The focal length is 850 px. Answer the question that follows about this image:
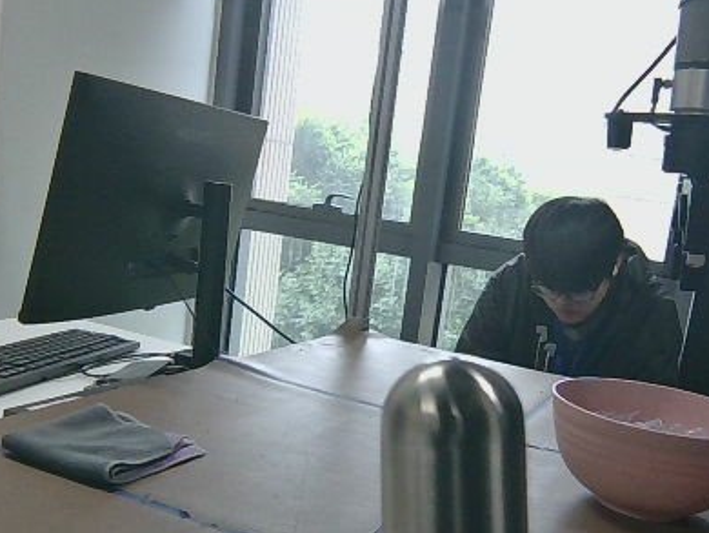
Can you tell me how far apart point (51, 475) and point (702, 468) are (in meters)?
0.540

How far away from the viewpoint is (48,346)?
143.0 centimetres

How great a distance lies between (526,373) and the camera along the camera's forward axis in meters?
1.290

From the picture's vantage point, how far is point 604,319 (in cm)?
180.4

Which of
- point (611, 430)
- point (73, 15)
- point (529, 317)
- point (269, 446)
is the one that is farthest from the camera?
point (73, 15)

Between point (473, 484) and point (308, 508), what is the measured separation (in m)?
0.606

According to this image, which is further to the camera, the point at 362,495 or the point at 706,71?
the point at 706,71

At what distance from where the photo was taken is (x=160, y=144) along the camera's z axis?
119.7 cm

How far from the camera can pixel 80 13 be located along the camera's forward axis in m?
2.388

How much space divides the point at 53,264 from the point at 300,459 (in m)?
0.445

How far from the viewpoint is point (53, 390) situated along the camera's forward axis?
1267mm

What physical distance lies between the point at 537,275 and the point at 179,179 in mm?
823

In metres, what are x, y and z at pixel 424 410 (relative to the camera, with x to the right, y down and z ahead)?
(0.010, 0.020, 0.116)

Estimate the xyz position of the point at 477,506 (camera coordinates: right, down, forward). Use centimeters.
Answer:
(1.7, 3.2, 11.2)

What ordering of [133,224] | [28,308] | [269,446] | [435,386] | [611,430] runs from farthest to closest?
[133,224] > [28,308] > [269,446] > [611,430] > [435,386]

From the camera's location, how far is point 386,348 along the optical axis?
136.9 centimetres

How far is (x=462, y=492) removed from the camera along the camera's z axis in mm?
112

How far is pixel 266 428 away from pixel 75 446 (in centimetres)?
21.3

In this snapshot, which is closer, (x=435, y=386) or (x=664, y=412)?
(x=435, y=386)

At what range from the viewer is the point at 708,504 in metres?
0.707

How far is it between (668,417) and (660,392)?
28 mm

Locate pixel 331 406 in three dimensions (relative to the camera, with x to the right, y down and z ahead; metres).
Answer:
(-0.027, 0.167, 1.002)

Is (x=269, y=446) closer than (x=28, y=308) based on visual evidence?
Yes
